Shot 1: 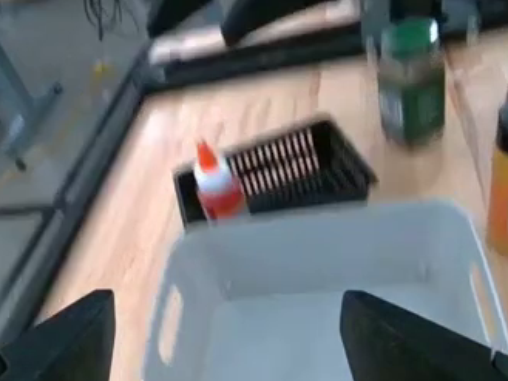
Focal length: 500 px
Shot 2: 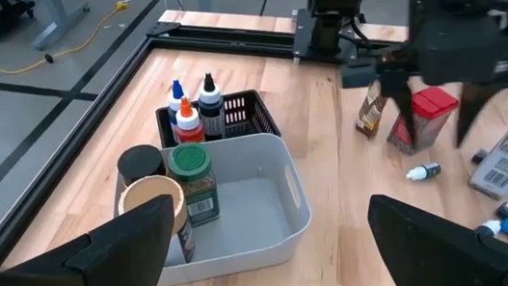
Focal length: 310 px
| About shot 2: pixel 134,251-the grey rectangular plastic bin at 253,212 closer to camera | Pixel 134,251 |
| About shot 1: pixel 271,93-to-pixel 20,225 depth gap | 55.1 inches |
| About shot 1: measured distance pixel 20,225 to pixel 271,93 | 69.2 inches |
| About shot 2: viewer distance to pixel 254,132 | 19.4 inches |
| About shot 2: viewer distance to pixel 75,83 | 78.4 inches |
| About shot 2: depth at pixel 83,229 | 14.8 inches |
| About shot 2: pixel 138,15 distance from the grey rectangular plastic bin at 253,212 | 107.2 inches |
